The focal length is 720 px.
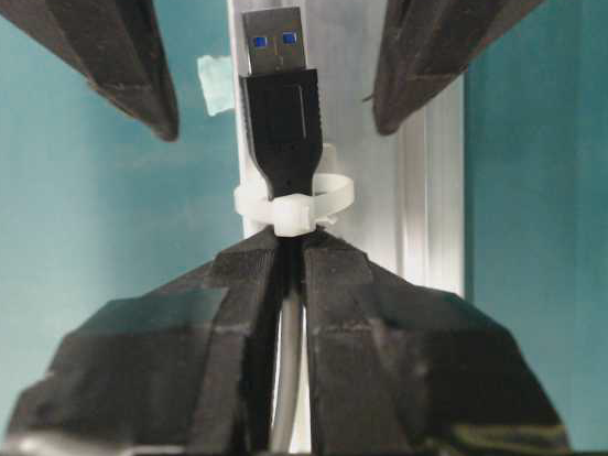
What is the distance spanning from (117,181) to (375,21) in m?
0.09

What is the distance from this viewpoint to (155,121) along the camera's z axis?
4.40 inches

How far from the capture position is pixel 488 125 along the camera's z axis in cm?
21.5

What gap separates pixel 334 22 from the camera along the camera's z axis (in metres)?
0.18

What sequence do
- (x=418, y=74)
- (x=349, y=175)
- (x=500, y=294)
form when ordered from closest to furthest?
1. (x=418, y=74)
2. (x=349, y=175)
3. (x=500, y=294)

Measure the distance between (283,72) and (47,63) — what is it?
0.09 m

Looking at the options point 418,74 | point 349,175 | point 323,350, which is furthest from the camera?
point 349,175

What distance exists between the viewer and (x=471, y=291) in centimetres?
22.7

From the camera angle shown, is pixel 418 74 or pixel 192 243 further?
pixel 192 243

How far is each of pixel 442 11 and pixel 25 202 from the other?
6.35 inches

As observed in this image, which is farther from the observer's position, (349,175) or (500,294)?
(500,294)

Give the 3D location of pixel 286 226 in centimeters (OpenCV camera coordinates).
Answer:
(-0.4, 0.0, 15.1)

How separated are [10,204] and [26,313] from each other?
34mm

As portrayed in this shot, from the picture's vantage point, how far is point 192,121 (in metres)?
0.21

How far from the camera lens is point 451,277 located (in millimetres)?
198

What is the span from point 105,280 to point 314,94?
0.10 metres

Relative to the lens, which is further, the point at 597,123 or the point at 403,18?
the point at 597,123

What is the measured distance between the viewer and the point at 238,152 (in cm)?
21.4

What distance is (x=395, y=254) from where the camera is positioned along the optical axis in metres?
0.20

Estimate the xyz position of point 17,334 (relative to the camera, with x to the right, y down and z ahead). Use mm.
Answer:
(-89, 33, 222)

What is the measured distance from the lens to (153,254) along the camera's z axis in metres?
0.22

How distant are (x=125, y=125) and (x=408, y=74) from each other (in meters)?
0.13

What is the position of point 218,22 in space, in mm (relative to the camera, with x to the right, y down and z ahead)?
(-24, -59, 204)
